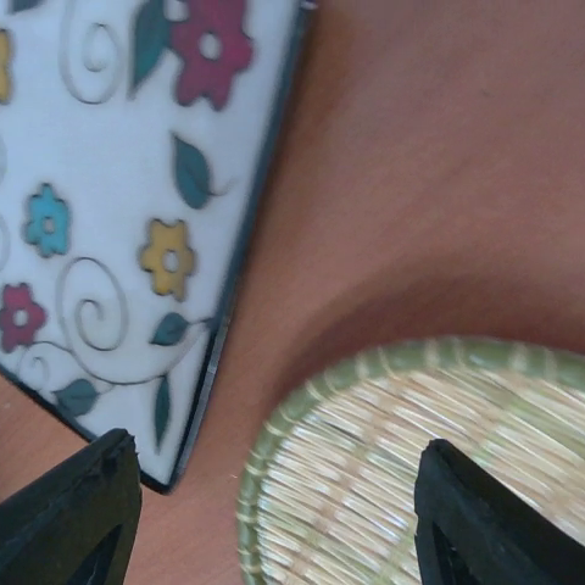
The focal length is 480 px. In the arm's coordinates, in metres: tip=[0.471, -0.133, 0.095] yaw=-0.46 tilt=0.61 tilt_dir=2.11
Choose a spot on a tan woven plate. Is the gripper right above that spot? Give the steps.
Tan woven plate: at (567, 429)
Going straight down, the gripper lands at: (384, 365)
Error right in the picture ≈ 0.050 m
Error up in the picture ≈ -0.013 m
Picture right, in the arm's axes = (cos(yaw), sin(yaw)) = (cos(-0.46), sin(-0.46)) = (0.896, -0.444)
Picture up, in the arm's axes = (-sin(yaw), cos(yaw)) = (0.444, 0.896)
Move = error right * picture right + error up * picture up = 0.050 * (0.896, -0.444) + (-0.013) * (0.444, 0.896) = (0.039, -0.034) m
Goal = tip + move = (0.471, -0.133) + (0.039, -0.034) = (0.510, -0.167) m
Distance to move = sqrt(0.039^2 + (-0.034)^2) = 0.052 m
Lined up (within 0.02 m)? 0.052 >= 0.02, so no
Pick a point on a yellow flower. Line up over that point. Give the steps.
Yellow flower: at (167, 256)
Going straight down, the gripper lands at: (384, 365)
Error right in the picture ≈ -0.092 m
Error up in the picture ≈ 0.029 m
Picture right, in the arm's axes = (cos(yaw), sin(yaw)) = (cos(-0.46), sin(-0.46)) = (0.896, -0.444)
Picture up, in the arm's axes = (-sin(yaw), cos(yaw)) = (0.444, 0.896)
Move = error right * picture right + error up * picture up = -0.092 * (0.896, -0.444) + 0.029 * (0.444, 0.896) = (-0.070, 0.067) m
Goal = tip + move = (0.471, -0.133) + (-0.070, 0.067) = (0.401, -0.066) m
Distance to move = sqrt((-0.070)^2 + 0.067^2) = 0.097 m
Lined up already (within 0.02 m)? 0.097 >= 0.02, so no
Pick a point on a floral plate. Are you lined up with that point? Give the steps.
Floral plate: at (99, 131)
Going straight down, the gripper lands at: (384, 365)
Error right in the picture ≈ -0.127 m
Error up in the picture ≈ 0.082 m
Picture right, in the arm's axes = (cos(yaw), sin(yaw)) = (cos(-0.46), sin(-0.46)) = (0.896, -0.444)
Picture up, in the arm's axes = (-sin(yaw), cos(yaw)) = (0.444, 0.896)
Move = error right * picture right + error up * picture up = -0.127 * (0.896, -0.444) + 0.082 * (0.444, 0.896) = (-0.077, 0.130) m
Goal = tip + move = (0.471, -0.133) + (-0.077, 0.130) = (0.394, -0.003) m
Distance to move = sqrt((-0.077)^2 + 0.130^2) = 0.151 m
Lined up (within 0.02 m)? 0.151 >= 0.02, so no
